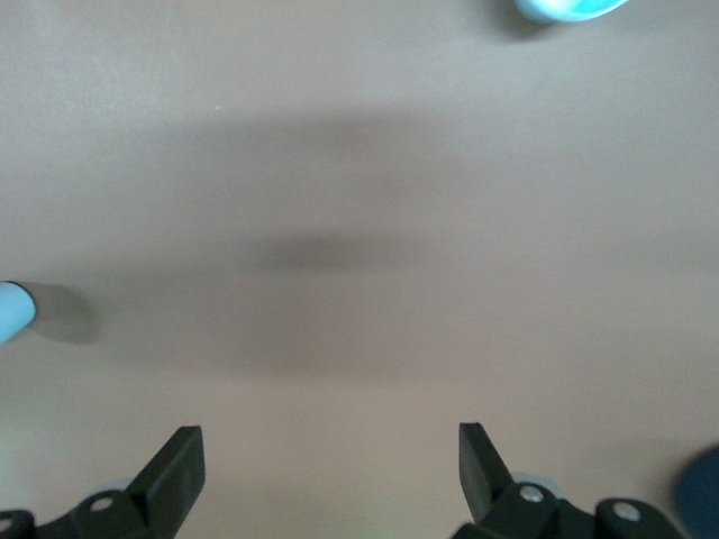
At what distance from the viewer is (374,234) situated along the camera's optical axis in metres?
0.422

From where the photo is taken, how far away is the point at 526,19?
0.339 m

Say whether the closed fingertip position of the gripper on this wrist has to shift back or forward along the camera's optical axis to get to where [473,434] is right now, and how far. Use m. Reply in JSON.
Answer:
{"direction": "back", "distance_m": 0.027}

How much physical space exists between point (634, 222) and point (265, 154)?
339 millimetres

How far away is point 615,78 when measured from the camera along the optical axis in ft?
1.128

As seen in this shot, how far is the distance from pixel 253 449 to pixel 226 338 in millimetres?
162

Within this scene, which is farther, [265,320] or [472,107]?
[265,320]

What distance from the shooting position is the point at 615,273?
0.400 metres

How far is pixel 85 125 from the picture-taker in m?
0.426

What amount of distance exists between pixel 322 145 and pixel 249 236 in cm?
12.1

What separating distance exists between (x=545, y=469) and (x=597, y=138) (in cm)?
36.4

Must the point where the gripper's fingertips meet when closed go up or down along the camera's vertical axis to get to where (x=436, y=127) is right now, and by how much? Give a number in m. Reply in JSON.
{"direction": "up", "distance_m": 0.185}

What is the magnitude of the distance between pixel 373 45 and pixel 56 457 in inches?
27.00

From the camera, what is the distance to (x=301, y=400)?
51.0 centimetres

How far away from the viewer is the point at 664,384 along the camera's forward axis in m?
0.432

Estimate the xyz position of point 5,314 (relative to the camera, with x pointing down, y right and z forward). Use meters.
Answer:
(0.048, -0.390, 0.470)

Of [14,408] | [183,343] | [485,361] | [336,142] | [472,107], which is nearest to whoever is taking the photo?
[472,107]

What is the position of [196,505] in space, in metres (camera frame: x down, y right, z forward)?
(0.332, -0.235, 0.609)

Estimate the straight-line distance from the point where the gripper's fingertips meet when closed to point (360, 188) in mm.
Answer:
280

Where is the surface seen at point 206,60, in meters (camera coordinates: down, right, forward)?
(-0.189, -0.140, 0.387)

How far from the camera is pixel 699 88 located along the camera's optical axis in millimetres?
337

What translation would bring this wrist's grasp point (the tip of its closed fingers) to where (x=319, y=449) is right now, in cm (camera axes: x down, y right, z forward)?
(16.0, -4.2, 37.0)

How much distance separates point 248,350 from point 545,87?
397 millimetres

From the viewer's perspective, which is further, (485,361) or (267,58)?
(485,361)

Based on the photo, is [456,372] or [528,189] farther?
[456,372]

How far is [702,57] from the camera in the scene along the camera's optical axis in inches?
13.00

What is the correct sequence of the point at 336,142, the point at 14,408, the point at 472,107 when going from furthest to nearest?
1. the point at 14,408
2. the point at 336,142
3. the point at 472,107
